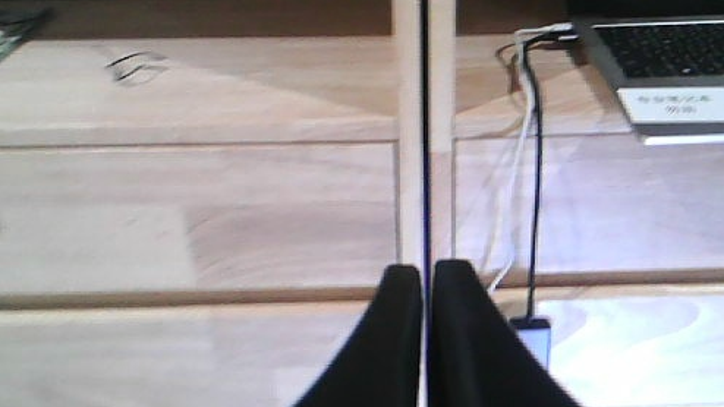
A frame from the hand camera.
The distance from the gripper fingertips to the white label at (651,104) is what? Use meters. Tell me briefly. -> 0.434 metres away.
